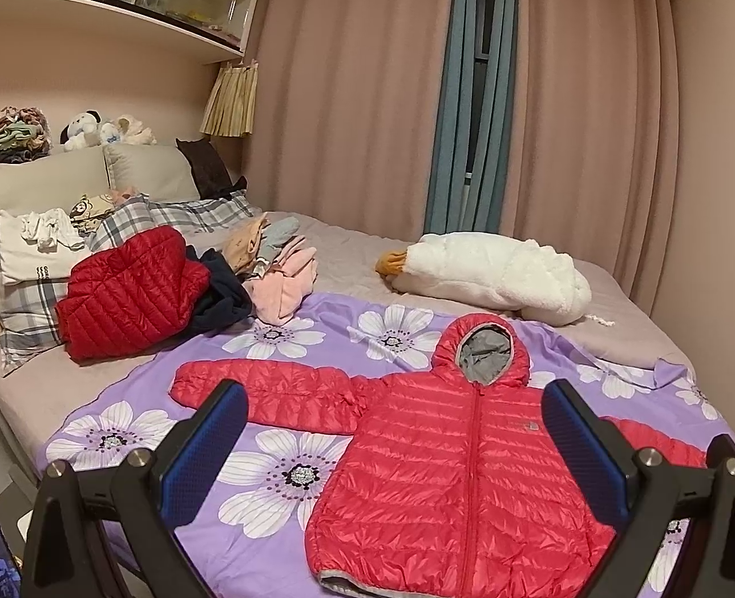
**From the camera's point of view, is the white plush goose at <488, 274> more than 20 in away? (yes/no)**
Yes

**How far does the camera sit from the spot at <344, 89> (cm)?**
151.5 cm

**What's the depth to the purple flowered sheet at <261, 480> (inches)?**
17.2 in

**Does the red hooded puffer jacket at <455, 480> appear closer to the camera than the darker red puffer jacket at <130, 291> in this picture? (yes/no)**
Yes

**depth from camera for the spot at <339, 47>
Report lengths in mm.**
1442 mm

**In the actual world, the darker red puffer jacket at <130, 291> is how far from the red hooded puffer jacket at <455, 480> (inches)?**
28.5 in

